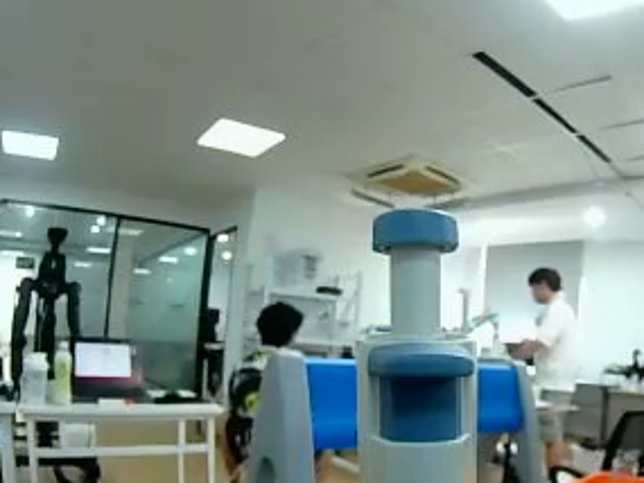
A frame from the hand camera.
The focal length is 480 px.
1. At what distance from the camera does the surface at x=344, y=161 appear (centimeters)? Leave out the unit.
431
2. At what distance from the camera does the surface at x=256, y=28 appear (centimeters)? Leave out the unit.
250
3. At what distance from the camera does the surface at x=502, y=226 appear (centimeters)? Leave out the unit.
526
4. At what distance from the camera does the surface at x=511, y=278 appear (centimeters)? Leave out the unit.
583
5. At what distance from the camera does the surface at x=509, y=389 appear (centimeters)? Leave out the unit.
45
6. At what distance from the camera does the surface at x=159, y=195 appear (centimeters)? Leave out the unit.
570
